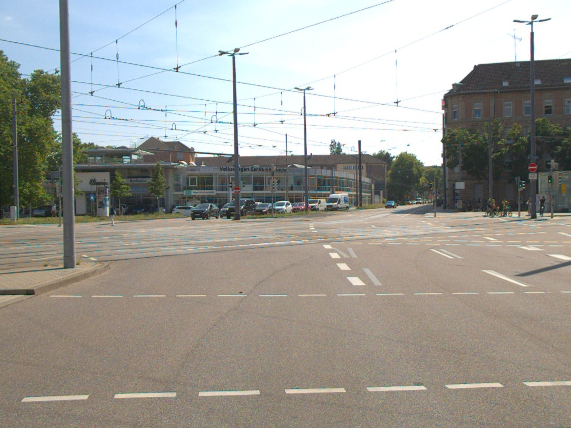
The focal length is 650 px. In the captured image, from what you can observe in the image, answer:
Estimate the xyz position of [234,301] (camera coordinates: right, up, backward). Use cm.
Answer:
(-82, -133, -1042)

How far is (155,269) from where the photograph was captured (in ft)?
50.3

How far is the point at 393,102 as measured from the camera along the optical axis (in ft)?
95.6

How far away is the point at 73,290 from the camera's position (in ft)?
38.1

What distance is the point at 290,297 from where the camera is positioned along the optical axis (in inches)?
431

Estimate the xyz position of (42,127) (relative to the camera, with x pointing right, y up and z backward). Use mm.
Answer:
(-26514, 9035, -70914)

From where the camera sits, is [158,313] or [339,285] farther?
[339,285]

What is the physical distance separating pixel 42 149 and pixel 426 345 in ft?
234

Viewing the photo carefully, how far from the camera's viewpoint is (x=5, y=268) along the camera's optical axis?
15711mm

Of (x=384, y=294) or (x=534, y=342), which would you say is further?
(x=384, y=294)

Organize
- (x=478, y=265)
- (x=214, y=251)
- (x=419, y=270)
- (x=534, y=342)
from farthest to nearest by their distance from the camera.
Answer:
1. (x=214, y=251)
2. (x=478, y=265)
3. (x=419, y=270)
4. (x=534, y=342)

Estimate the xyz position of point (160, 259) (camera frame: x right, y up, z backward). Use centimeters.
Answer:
(-337, -118, -1758)

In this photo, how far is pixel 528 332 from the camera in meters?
7.94

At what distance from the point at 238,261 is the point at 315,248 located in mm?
4323

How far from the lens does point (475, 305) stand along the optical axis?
1013cm

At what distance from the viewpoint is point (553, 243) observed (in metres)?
23.5

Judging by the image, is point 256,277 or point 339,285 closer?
point 339,285

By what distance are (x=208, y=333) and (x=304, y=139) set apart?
70.1 m

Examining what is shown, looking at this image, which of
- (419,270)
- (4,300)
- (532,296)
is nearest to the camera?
(4,300)

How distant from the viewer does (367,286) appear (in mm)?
12580

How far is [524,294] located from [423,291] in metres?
1.75

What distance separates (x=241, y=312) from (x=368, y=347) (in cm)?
289

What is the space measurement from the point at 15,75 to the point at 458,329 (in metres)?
78.9
